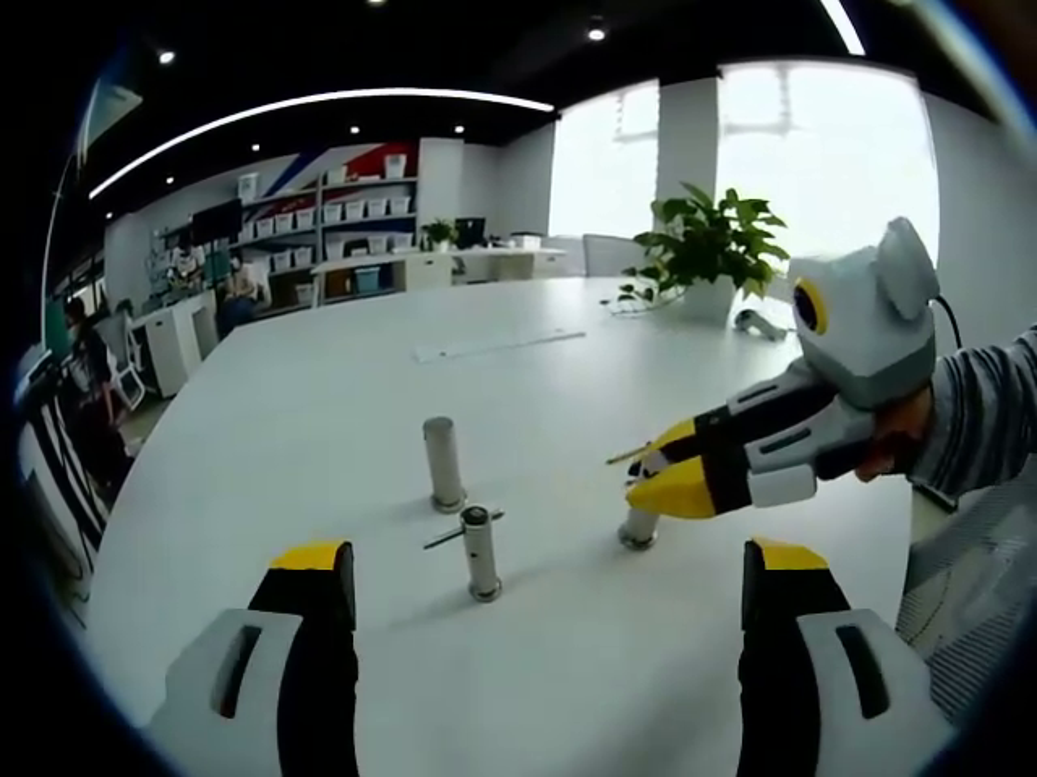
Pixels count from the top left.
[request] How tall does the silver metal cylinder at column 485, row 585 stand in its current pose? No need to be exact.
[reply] 6cm
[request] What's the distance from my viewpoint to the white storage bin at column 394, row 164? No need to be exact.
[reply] 366cm
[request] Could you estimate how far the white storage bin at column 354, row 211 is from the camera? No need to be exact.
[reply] 363cm
